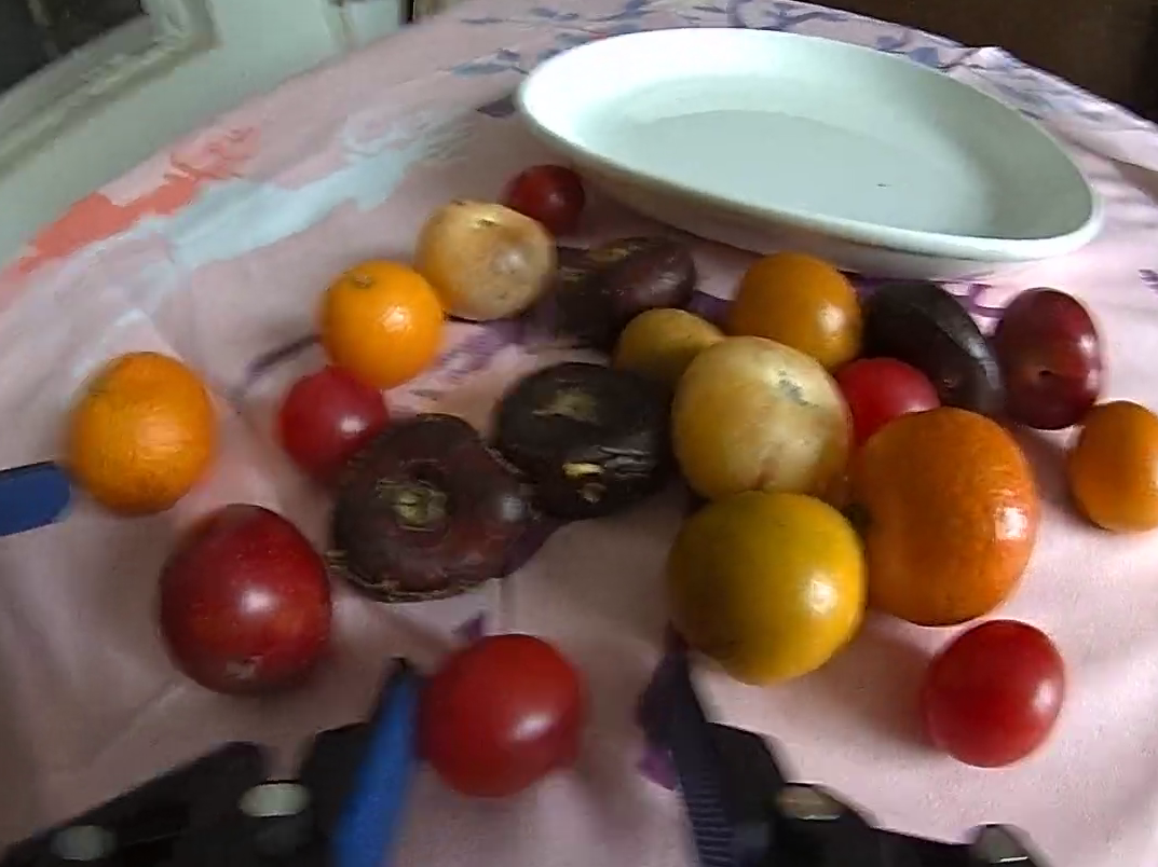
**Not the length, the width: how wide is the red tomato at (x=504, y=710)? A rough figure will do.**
approximately 3 cm

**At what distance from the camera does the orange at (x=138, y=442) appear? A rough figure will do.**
approximately 15 cm

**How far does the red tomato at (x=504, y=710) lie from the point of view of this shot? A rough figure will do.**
approximately 11 cm

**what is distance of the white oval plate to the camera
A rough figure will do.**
approximately 26 cm

